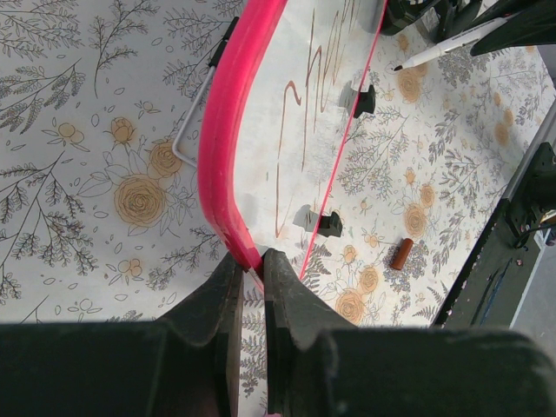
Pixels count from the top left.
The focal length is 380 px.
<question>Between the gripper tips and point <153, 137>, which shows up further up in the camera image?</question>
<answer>In the camera image, point <153, 137> appears further up.</answer>
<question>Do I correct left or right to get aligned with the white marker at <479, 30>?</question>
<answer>That's right.</answer>
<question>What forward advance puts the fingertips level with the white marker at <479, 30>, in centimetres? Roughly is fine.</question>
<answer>About 20 cm.</answer>
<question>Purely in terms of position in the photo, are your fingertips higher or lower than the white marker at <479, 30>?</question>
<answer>The fingertips are lower in the photo.</answer>
